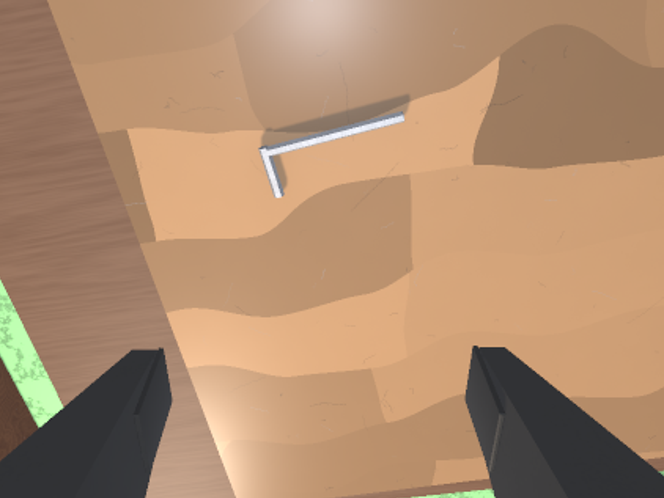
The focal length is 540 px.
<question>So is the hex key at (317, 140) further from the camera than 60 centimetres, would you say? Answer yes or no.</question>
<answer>no</answer>
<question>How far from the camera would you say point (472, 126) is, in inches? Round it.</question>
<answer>It's roughly 10 inches from the lens.</answer>
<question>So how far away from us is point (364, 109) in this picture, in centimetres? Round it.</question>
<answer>24 centimetres from the camera.</answer>
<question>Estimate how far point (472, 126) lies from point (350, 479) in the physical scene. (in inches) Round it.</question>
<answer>Roughly 10 inches.</answer>
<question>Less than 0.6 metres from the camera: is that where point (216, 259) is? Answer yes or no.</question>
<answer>yes</answer>
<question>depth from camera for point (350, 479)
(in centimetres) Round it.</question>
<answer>It's roughly 36 centimetres from the lens.</answer>
